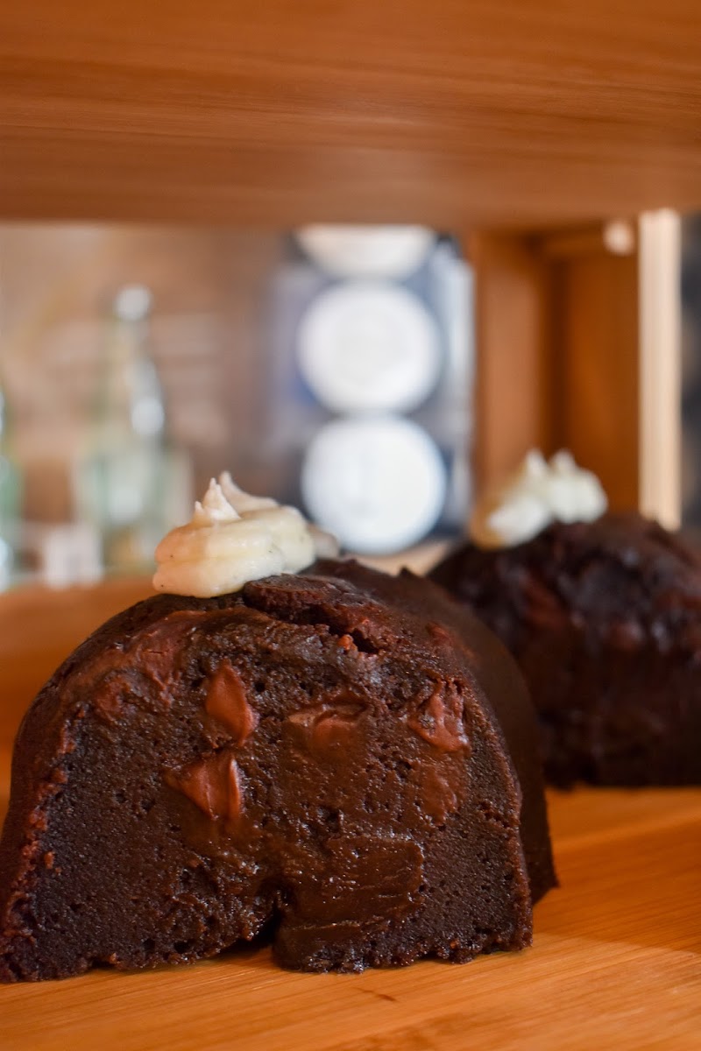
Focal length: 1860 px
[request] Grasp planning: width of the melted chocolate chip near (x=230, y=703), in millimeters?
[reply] 7 millimeters, roughly.
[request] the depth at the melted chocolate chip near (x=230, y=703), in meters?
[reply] Around 0.303 meters.
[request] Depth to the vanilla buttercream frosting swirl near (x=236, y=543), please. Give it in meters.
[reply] Approximately 0.313 meters.
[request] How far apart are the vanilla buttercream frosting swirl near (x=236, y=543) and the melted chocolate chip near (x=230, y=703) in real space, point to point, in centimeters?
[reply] Straight line: 2.8 centimeters.
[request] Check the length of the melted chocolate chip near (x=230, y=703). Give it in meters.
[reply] Around 0.013 meters, longest side.
